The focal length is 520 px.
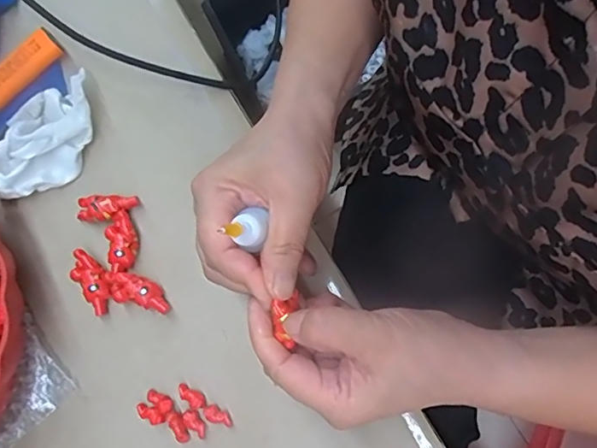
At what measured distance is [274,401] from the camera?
12.13 inches

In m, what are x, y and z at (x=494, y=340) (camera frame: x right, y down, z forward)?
(0.101, 0.060, 0.262)

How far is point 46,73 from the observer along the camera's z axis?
1.265ft

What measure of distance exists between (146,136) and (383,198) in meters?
0.184

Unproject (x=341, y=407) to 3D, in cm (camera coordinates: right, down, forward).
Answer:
(2.1, 8.9, 25.1)

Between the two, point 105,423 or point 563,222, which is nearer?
point 563,222

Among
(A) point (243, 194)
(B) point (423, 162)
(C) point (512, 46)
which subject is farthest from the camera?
(B) point (423, 162)

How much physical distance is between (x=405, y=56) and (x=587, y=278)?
149mm

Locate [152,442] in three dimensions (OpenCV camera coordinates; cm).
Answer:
(-8.6, 12.9, 31.2)

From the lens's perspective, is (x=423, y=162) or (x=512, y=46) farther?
(x=423, y=162)

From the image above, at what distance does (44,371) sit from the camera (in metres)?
0.328

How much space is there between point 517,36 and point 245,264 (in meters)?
0.167

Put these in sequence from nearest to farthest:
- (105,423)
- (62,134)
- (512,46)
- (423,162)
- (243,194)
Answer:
(512,46), (243,194), (105,423), (62,134), (423,162)

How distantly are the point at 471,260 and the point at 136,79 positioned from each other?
0.963 ft

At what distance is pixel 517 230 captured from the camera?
0.894 feet

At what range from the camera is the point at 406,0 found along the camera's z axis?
0.259m

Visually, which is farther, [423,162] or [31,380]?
[423,162]

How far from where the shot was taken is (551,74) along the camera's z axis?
0.217m

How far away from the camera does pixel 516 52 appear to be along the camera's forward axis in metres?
0.227

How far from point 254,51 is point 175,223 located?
0.910 meters

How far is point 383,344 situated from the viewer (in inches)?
9.71

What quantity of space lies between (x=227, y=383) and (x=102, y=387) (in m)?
0.079

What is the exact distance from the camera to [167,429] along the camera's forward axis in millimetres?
308
